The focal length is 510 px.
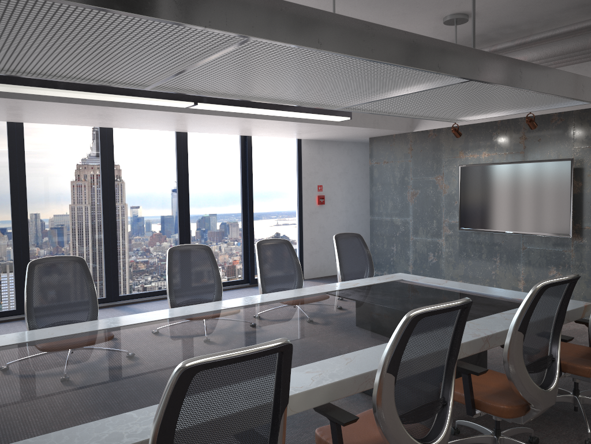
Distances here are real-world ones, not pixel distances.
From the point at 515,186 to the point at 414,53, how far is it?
14.7 feet

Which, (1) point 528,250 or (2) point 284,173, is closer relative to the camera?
(1) point 528,250

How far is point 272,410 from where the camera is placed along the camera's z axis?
1743 mm

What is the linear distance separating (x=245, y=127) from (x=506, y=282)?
424cm

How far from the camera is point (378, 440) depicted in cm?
238

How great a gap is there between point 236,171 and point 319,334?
5816 mm

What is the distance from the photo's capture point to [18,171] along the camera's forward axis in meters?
6.67

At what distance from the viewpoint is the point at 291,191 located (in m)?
9.21

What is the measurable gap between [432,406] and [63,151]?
6.34 m

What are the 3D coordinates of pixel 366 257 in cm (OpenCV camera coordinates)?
(76, 38, 543)

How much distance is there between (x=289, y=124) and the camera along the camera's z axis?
7048 mm

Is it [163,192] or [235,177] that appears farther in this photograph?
[235,177]

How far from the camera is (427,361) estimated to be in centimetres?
226

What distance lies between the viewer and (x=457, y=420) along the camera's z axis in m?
3.58

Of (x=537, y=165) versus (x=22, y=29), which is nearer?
(x=22, y=29)

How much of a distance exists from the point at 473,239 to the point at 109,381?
6.14m

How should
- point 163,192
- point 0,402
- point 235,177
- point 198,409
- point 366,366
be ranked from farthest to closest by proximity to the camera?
point 235,177 > point 163,192 > point 366,366 > point 0,402 > point 198,409

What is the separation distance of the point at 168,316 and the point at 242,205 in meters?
5.16

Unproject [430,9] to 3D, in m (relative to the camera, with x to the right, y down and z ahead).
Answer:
(1.31, -2.06, 4.96)

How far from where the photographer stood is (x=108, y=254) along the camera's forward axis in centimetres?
739

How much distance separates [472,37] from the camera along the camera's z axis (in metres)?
3.22

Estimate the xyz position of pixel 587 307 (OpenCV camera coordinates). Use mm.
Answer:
(2137, 627, 3742)

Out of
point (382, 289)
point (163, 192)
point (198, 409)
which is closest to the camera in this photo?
point (198, 409)
